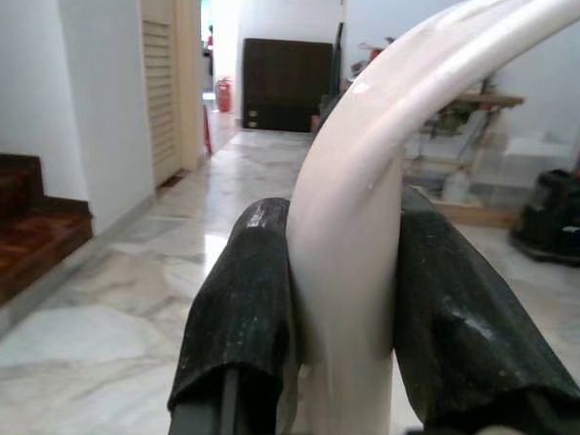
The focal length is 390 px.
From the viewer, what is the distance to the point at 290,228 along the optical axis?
68 mm

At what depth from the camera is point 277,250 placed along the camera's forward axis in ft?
0.222

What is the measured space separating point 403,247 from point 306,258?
1.7 cm

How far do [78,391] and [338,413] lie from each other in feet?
3.587

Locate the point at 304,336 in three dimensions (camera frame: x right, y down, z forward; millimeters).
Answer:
(3, 22, 72)

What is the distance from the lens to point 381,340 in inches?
2.85

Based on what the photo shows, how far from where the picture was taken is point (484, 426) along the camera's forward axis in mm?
73

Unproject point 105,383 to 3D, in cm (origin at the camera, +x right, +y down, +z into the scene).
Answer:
(-46.1, 41.5, 98.2)

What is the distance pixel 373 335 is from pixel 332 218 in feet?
0.083

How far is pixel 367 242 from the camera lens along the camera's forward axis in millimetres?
62

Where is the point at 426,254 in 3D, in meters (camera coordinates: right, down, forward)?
(0.022, 0.006, 0.063)

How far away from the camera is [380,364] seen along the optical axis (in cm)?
7.7

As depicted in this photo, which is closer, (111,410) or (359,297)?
(359,297)

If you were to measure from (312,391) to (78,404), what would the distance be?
107.2 centimetres

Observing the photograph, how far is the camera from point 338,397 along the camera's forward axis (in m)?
0.077

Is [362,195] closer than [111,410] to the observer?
Yes

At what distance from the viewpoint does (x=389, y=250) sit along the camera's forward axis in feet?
0.210

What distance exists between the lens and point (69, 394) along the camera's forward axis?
95.1 centimetres
